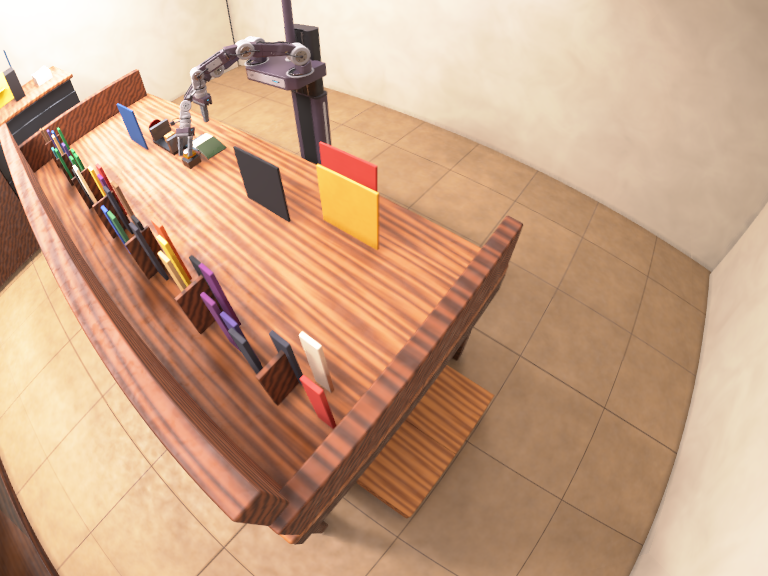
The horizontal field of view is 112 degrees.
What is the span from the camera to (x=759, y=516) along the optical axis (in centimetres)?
80.3

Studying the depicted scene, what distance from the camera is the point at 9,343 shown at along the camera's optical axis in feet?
6.779

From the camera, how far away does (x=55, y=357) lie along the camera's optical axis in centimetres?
203.9

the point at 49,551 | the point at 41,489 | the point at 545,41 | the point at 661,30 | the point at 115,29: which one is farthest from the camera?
the point at 115,29

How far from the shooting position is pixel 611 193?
9.269 ft

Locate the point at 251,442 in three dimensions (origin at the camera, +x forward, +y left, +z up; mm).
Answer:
(1088, 405, -472)

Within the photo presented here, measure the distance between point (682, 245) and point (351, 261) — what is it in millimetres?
2878

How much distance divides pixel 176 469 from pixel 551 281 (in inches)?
100.01

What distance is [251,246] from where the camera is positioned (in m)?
1.546

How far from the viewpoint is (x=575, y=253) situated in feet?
8.562

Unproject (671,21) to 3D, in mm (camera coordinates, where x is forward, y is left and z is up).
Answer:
(1617, -1846, 1711)

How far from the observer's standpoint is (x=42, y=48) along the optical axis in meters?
2.321

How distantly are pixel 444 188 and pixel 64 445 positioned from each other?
10.664ft

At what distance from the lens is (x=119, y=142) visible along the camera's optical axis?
211.7cm

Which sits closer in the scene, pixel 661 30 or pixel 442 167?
pixel 661 30

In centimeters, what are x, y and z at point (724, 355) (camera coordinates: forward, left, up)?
(175.7, -210.7, -41.8)

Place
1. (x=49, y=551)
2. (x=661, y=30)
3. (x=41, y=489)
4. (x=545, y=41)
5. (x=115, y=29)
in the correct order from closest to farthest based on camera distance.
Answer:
1. (x=49, y=551)
2. (x=41, y=489)
3. (x=661, y=30)
4. (x=545, y=41)
5. (x=115, y=29)

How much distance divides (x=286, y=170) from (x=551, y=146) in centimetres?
225.0

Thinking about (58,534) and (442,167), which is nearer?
(58,534)

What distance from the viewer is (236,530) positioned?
1.562m

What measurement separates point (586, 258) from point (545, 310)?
633 millimetres

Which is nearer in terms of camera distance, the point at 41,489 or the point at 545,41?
the point at 41,489

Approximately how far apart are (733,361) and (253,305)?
8.383 ft
